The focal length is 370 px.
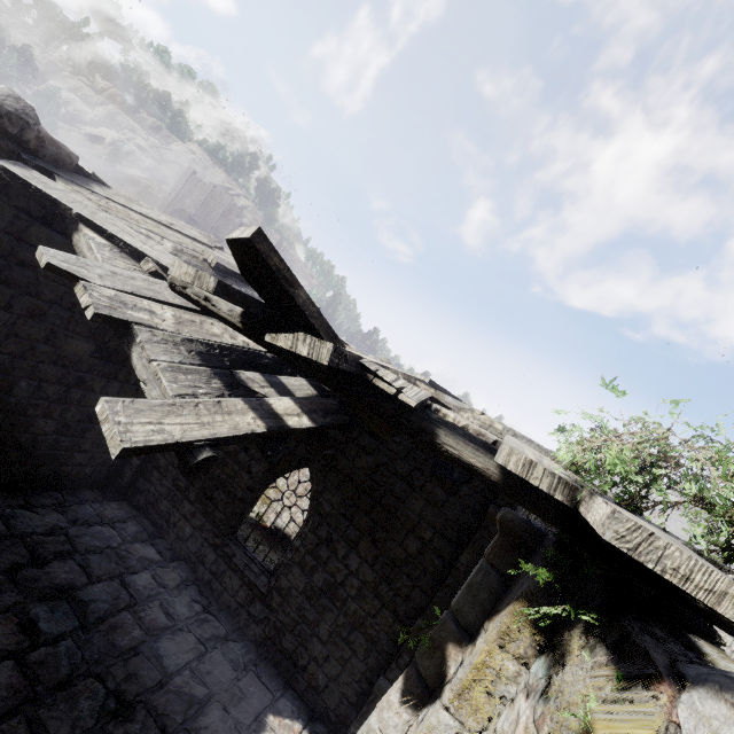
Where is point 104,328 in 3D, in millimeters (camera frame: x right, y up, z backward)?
(-5774, 846, -8086)

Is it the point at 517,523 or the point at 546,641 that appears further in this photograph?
the point at 517,523

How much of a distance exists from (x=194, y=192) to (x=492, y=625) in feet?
277

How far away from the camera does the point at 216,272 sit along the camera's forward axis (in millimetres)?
7453

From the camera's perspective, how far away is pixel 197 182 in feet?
234

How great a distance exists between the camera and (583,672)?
2.40 m

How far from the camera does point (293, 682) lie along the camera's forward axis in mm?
8484

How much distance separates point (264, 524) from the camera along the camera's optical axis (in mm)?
18172

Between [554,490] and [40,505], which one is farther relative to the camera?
[40,505]

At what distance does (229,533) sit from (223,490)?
46.7 inches

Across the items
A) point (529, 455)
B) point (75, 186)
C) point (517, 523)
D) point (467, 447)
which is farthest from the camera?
point (75, 186)

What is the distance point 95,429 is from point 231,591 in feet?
17.6

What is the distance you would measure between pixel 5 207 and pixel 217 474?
23.9ft

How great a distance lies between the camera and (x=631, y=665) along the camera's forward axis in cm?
213

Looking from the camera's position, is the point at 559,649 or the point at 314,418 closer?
the point at 559,649

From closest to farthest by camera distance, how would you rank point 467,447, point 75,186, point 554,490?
1. point 554,490
2. point 467,447
3. point 75,186

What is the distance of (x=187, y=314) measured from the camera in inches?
209

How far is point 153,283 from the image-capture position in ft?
17.1

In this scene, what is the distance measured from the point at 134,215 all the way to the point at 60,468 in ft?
22.0

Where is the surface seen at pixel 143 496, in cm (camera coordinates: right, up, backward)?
(-649, -375, -1067)

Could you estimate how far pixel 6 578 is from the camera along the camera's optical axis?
672 centimetres

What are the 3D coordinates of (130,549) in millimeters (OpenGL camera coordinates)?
(-5863, -4529, -9086)

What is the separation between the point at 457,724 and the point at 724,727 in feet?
7.55
